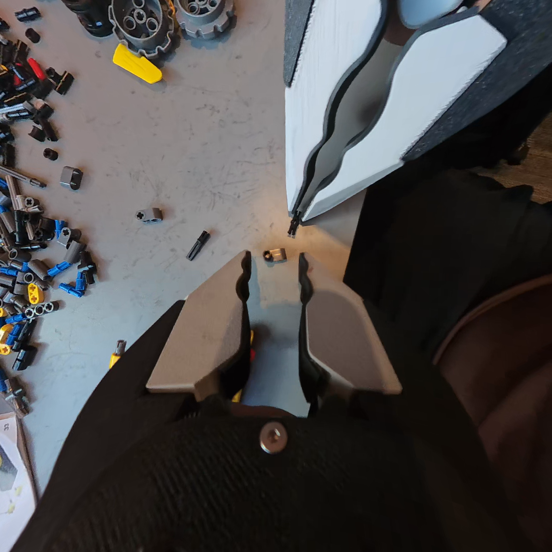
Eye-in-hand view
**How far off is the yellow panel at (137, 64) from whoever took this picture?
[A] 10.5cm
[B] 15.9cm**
B

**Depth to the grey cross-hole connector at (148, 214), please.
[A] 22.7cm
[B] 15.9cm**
B

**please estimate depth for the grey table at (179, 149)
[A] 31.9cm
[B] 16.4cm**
B

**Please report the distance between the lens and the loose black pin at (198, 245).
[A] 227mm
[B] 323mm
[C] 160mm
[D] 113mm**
C

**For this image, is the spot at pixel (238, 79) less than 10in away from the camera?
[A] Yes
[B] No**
A

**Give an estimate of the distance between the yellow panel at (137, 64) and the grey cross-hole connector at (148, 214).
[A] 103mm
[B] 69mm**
A

